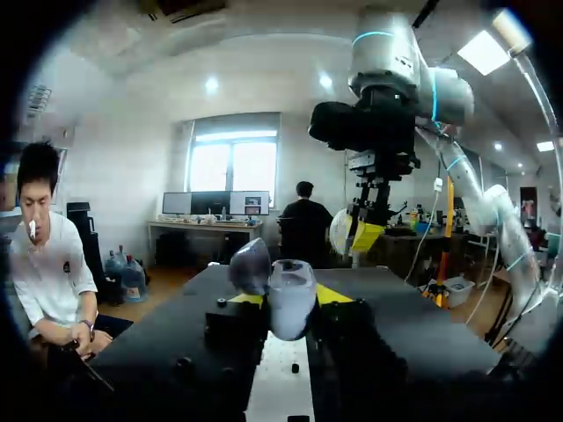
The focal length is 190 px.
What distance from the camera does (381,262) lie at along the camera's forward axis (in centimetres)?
152.3

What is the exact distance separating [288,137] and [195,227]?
1.926 meters

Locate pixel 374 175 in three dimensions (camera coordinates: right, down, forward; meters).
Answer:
(0.089, -0.042, 0.177)

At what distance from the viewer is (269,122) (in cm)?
277.4

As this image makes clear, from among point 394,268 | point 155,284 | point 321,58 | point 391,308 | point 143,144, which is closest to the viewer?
point 391,308

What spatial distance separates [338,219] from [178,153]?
10.120 feet

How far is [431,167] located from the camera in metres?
2.605

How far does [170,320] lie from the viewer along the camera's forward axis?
27.6cm

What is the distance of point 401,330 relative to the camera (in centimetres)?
25.9

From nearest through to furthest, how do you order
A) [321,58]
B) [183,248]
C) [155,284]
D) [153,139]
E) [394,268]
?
[394,268]
[321,58]
[155,284]
[153,139]
[183,248]

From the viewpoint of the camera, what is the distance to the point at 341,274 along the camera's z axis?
23.34 inches

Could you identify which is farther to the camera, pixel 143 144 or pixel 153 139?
pixel 153 139

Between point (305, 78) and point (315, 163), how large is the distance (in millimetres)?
1305

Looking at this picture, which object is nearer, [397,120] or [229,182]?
[397,120]

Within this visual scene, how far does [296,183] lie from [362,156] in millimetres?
2651

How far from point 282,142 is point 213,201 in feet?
4.605

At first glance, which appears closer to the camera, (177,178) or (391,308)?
(391,308)

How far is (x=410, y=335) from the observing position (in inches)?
9.32

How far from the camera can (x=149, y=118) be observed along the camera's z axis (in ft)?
6.400

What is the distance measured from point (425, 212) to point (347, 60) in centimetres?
220.2

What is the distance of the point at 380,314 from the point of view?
0.331m

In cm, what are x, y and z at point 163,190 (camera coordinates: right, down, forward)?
(-212.0, -41.2, 256.5)

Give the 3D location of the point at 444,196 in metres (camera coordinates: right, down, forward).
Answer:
(2.858, -0.340, 2.518)
